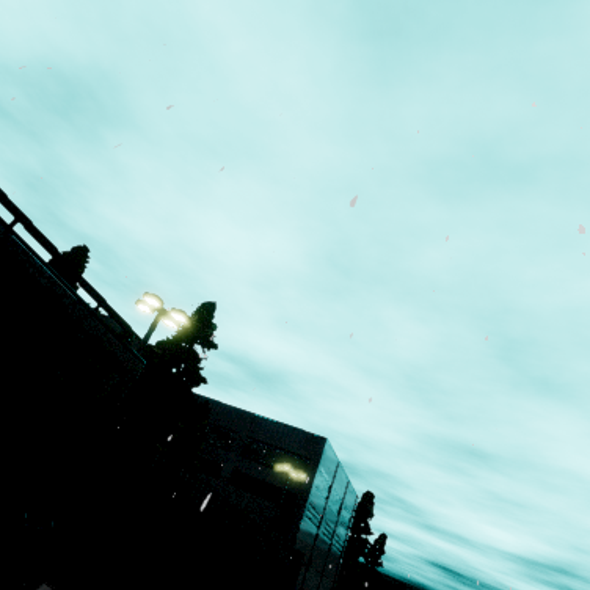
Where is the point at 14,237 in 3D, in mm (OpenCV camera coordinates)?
(-3002, -633, 5266)

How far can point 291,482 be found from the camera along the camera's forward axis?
50.6 meters

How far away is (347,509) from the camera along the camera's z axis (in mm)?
67926

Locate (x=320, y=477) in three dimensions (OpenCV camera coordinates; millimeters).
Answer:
(2519, 17694, 53526)

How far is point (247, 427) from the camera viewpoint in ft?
177

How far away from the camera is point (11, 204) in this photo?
569 cm

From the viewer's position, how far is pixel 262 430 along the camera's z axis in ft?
176

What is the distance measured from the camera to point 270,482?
2009 inches

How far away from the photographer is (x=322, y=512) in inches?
2212

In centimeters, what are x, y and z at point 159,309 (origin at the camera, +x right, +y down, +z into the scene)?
(-567, 50, 2113)

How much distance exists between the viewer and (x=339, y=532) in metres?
66.0

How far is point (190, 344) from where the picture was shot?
31.2 meters
